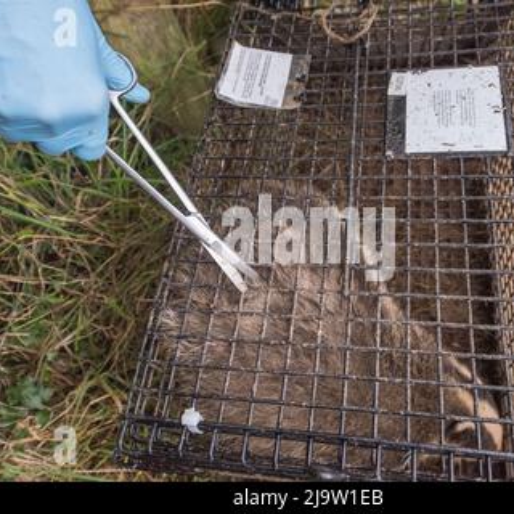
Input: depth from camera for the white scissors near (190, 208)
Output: About 84.3 centimeters.
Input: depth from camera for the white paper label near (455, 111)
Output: About 89.6 centimeters.
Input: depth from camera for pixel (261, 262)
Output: About 87.3 centimeters.
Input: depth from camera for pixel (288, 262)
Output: About 87.3 centimeters.
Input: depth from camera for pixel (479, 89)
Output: About 90.5 centimeters.
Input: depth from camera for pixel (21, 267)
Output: About 103.5 centimeters.
